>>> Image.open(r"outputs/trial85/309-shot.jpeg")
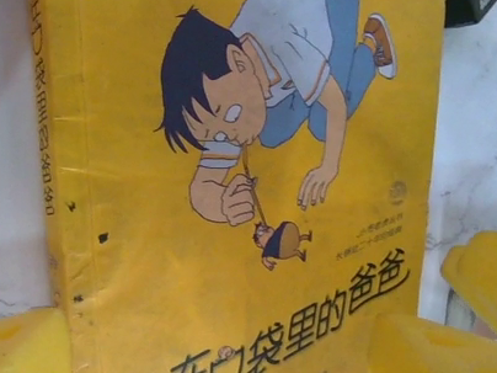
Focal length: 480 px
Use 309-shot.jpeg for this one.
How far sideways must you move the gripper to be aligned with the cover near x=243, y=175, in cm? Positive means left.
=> -0.6
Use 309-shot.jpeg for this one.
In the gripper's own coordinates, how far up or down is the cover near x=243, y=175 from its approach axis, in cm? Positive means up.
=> 0.6
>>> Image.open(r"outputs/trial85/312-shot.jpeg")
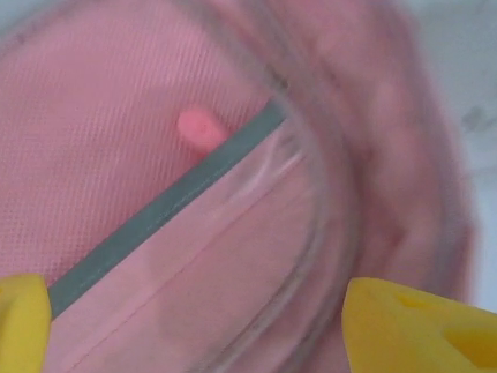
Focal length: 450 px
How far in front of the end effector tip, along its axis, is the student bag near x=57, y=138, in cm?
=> 8.3
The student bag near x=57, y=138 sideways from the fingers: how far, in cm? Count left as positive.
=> 5.4
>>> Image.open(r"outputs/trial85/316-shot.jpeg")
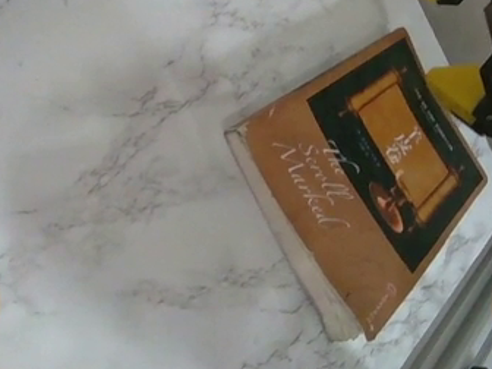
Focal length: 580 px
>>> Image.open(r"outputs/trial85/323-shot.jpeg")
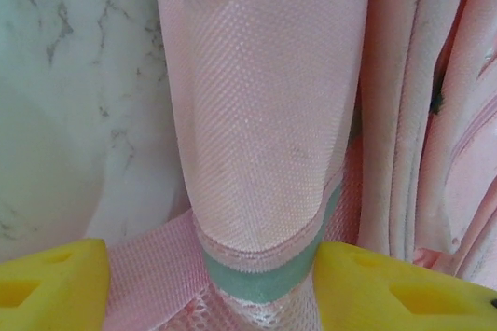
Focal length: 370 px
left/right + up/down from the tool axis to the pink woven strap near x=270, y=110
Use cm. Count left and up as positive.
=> (-1.1, 4.5)
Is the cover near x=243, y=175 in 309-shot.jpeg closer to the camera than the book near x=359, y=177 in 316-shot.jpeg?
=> Yes
